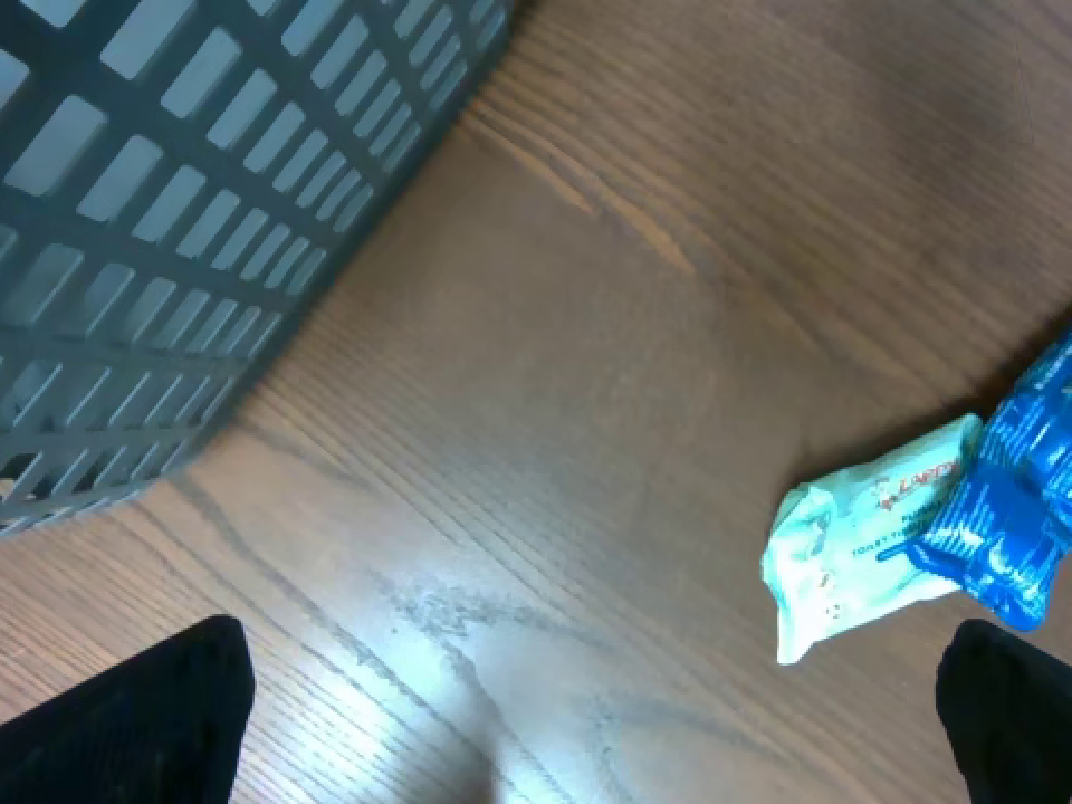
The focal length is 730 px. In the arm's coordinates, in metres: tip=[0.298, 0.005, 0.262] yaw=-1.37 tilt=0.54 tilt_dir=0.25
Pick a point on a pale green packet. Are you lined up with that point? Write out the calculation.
Pale green packet: pixel (840, 572)
Where the gripper would land: (602, 517)
Gap right in the image ≈ 0.108 m
Gap up in the image ≈ -0.021 m
Image right, in the arm's axes = (cos(yaw), sin(yaw)) = (cos(-1.37), sin(-1.37)) = (0.199, -0.980)
Image up, in the arm's axes = (-sin(yaw), cos(yaw)) = (0.980, 0.199)
Move = gap right × image right + gap up × image up = 0.108 × (0.199, -0.980) + (-0.021) × (0.980, 0.199) = (0.001, -0.110) m
New position = tip + move = (0.298, 0.005) + (0.001, -0.110) = (0.299, -0.105) m
Length of the move = √(0.001² + (-0.110)²) = 0.110 m
Lined up (within 0.02 m)? 0.110 ≥ 0.02, so no
